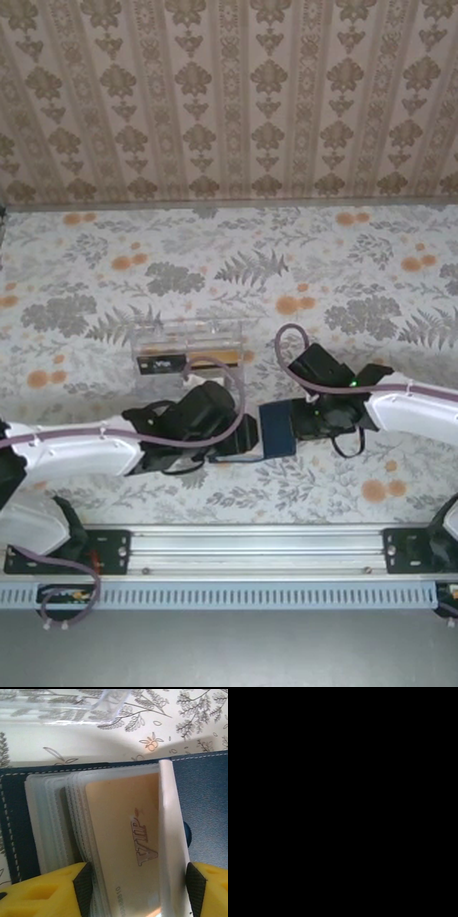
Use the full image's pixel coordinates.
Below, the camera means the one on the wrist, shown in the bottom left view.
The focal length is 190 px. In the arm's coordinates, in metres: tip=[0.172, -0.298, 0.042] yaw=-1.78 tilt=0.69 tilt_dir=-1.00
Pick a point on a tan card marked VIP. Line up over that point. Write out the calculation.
Tan card marked VIP: pixel (126, 832)
Where the gripper would land: (136, 868)
Error right in the image ≈ -0.005 m
Error up in the image ≈ 0.019 m
Image right, in the arm's axes = (cos(yaw), sin(yaw)) = (cos(-1.78), sin(-1.78)) = (-0.208, -0.978)
Image up, in the arm's axes = (-sin(yaw), cos(yaw)) = (0.978, -0.208)
Move = error right · image right + error up · image up = -0.005 · (-0.208, -0.978) + 0.019 · (0.978, -0.208) = (0.020, 0.001) m
Target = tip + move = (0.172, -0.298) + (0.020, 0.001) = (0.192, -0.297) m
Distance to move = √(0.020² + 0.001²) = 0.02002 m
Lined up already (within 0.02 m)? 0.02002 ≥ 0.02, so no
